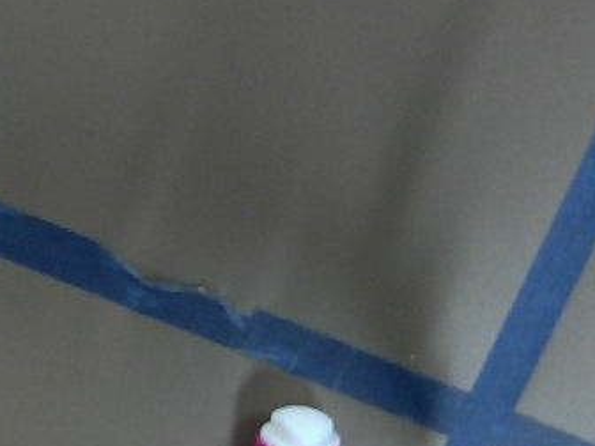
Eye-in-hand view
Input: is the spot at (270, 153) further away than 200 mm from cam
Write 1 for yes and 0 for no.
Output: 0
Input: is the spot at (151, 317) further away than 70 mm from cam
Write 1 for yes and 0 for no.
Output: 1
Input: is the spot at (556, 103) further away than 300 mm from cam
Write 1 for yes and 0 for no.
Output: 0
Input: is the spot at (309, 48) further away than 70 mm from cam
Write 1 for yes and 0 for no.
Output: 1
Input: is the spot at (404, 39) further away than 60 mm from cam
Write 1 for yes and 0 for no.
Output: 1
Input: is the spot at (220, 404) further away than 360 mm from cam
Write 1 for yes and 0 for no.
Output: 0
